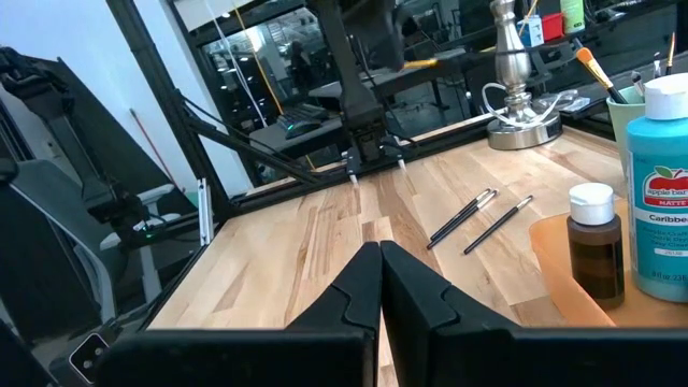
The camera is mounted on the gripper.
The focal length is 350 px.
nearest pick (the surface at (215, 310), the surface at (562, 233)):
The surface at (562, 233).
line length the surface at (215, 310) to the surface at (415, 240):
28.1 centimetres.
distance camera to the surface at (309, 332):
3.5 centimetres.
